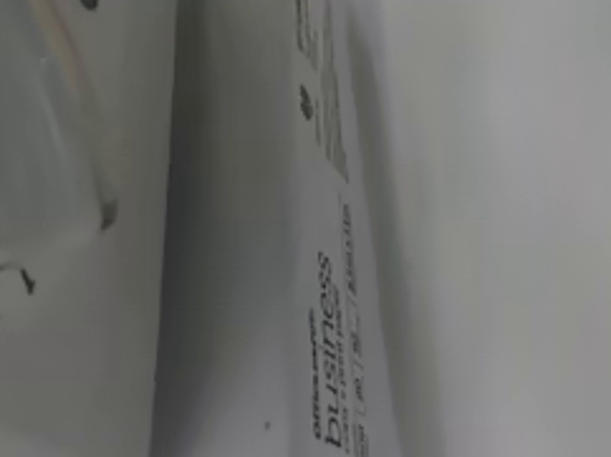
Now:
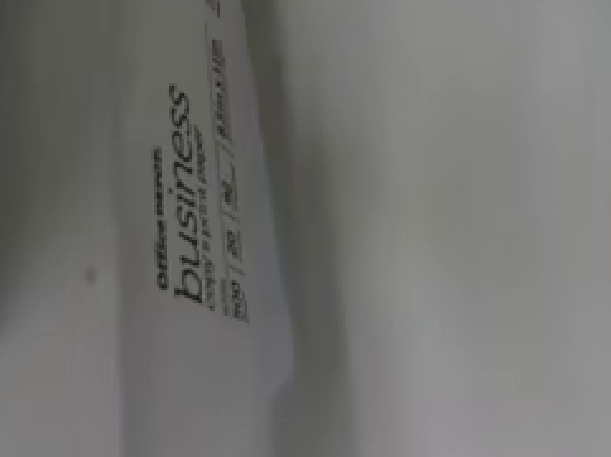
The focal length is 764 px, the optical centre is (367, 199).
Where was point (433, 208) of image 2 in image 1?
[538, 376]
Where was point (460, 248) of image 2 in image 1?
[564, 417]
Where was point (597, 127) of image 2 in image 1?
out of view
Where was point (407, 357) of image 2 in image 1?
out of view
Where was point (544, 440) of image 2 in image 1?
out of view
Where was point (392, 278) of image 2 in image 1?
[500, 439]
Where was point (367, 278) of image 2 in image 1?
[477, 437]
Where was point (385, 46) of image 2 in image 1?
[496, 222]
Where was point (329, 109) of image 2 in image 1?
[444, 274]
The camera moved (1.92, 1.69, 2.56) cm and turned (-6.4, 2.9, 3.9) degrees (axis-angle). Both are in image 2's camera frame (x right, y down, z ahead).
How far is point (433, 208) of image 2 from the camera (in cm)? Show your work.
In image 1: (538, 376)
Lens distortion: small
With the camera's turn undone = (538, 376) rotated by (6.4, -2.9, -3.9) degrees = (503, 276)
Parallax in x = 503 - 433 = 70 px
Pixels from centre = 503 - 367 = 136 px
Depth = (focal length * move right - pixels from centre * move ahead) / parallax = (764 * 1.92 - 136 * 2.56) / 70 = (1466.88 - 348.16) / 70 = 1118.72 / 70 = 16.0 cm
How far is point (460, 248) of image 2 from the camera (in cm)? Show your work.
In image 1: (564, 417)
Lens distortion: small
With the camera's turn undone = (564, 417) rotated by (6.4, -2.9, -3.9) degrees = (530, 313)
Parallax in x = 530 - 460 = 70 px
Pixels from centre = 530 - 367 = 163 px
Depth = (focal length * move right - pixels from centre * move ahead) / parallax = (764 * 1.92 - 163 * 2.56) / 70 = (1466.88 - 417.28) / 70 = 1049.6 / 70 = 15.0 cm
